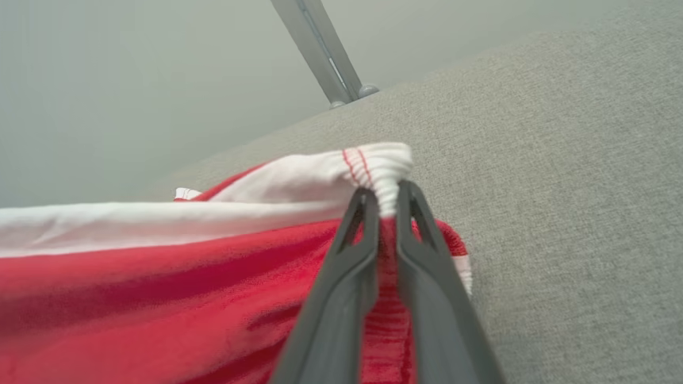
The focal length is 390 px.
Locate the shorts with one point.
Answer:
[103,323]

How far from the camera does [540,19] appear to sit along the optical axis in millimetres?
599

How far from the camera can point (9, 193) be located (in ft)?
3.26

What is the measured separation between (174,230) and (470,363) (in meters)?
0.11

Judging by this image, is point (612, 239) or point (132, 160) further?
point (132, 160)

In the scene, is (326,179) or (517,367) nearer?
(326,179)

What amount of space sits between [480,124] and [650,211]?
0.12 m

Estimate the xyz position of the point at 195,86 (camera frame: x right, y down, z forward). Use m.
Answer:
(-0.275, -0.200, 0.751)

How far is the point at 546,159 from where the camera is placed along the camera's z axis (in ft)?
0.70

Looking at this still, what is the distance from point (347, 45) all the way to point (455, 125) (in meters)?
0.46

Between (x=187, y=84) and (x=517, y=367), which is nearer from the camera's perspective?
(x=517, y=367)

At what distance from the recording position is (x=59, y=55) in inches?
28.99

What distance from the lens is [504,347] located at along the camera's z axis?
157 millimetres

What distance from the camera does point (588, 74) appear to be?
0.25m

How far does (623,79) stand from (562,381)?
0.642ft

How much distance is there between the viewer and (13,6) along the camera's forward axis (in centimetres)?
68.2

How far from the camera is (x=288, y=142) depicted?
39.3 centimetres

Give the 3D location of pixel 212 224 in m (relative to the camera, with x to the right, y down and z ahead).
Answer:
(-0.040, 0.010, 0.128)
